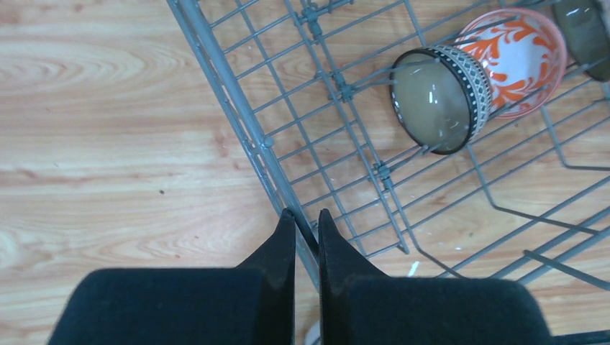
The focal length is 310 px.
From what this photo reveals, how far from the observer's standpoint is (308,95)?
0.37 meters

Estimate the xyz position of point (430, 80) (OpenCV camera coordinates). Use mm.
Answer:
(113, -90, 290)

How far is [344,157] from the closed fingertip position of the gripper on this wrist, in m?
0.24

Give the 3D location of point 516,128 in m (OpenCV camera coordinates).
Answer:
(0.273, -0.063, 0.406)

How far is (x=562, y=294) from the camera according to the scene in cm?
43.4

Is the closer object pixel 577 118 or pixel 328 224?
pixel 328 224

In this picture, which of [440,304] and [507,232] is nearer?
[440,304]

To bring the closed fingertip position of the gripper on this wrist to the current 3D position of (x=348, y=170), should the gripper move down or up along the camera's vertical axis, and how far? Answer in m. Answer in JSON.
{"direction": "up", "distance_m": 0.025}

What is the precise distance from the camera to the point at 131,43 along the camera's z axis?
345 mm

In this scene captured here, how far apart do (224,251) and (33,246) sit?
0.21 metres

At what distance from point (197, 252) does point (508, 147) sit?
0.42 m

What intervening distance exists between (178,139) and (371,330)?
0.37 meters

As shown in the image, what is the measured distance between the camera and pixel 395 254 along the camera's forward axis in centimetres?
40.0

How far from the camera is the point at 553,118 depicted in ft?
1.35

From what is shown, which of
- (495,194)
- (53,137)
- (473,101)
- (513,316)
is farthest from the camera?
(495,194)

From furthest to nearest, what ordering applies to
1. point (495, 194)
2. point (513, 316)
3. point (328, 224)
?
point (495, 194), point (328, 224), point (513, 316)

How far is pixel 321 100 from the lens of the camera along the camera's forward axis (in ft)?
1.22

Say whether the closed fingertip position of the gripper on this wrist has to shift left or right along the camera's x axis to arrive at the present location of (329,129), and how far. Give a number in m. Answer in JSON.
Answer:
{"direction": "right", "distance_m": 0.024}

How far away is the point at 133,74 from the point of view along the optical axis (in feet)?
1.14

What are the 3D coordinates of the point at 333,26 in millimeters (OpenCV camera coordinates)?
(27, -177, 367)

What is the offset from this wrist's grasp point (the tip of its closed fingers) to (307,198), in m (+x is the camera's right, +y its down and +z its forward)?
(-0.003, 0.010, 0.231)

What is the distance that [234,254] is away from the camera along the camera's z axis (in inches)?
14.75

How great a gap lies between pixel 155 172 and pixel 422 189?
327 mm

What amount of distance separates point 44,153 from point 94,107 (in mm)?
75

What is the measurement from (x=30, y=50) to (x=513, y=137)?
0.58 m

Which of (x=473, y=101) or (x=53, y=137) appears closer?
(x=473, y=101)

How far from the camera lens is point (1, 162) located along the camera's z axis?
1.104 feet
